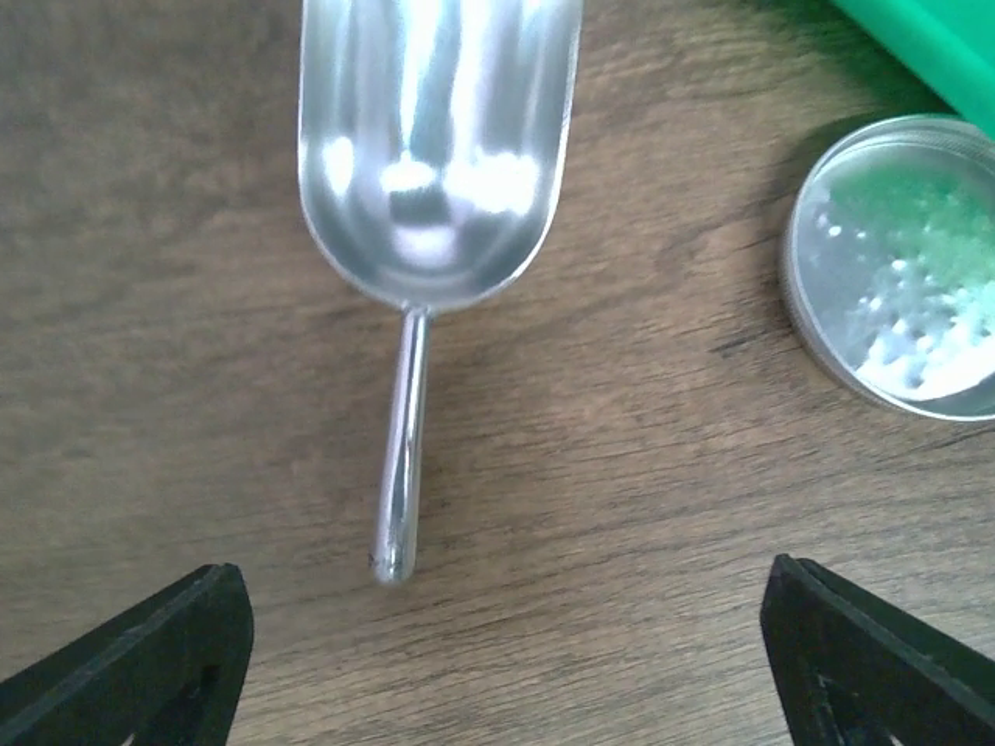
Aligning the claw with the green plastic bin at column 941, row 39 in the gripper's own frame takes 10.6 centimeters to the right and 8.5 centimeters up.
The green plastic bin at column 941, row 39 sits 16.6 centimeters from the gripper's fingertips.
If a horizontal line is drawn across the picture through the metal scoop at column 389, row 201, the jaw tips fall below it.
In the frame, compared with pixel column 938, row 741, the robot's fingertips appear higher.
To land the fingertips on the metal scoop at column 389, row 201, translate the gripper 2.8 centimeters to the left, 4.8 centimeters up and 8.0 centimeters forward.
